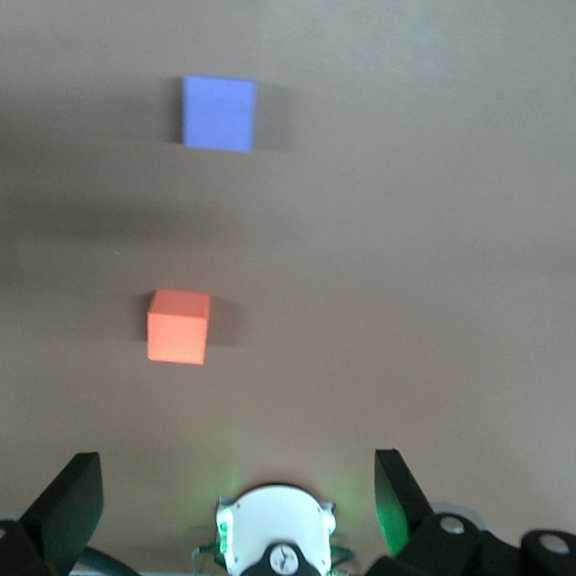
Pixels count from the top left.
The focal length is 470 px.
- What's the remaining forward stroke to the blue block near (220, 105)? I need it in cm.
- 26 cm.
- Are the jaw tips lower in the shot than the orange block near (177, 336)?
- Yes.
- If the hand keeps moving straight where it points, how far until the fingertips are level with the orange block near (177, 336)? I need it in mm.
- 349 mm from the fingertips.
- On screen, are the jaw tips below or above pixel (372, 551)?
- The jaw tips appear above pixel (372, 551) in the image.
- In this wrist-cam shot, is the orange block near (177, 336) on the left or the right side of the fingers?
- Hmm, left.
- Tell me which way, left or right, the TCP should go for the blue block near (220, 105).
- Left, I think.
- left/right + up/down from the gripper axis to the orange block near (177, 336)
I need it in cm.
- Move the gripper 9 cm left and 3 cm down.
